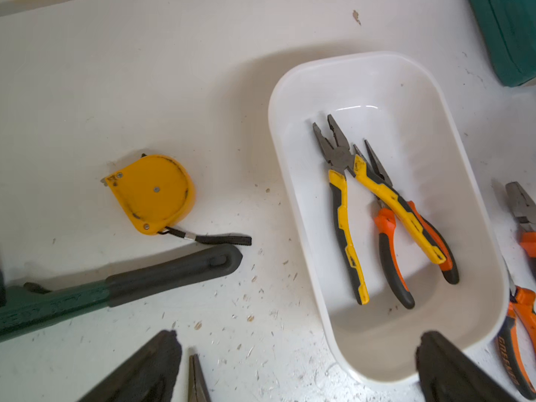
**hmm, the dark green pipe wrench... left of my hand or right?
Options: left | right**
left

**How far forward must the end effector still travel before its fingertips draw even with the dark green pipe wrench?
Options: 0.143 m | 0.302 m | 0.068 m**
0.068 m

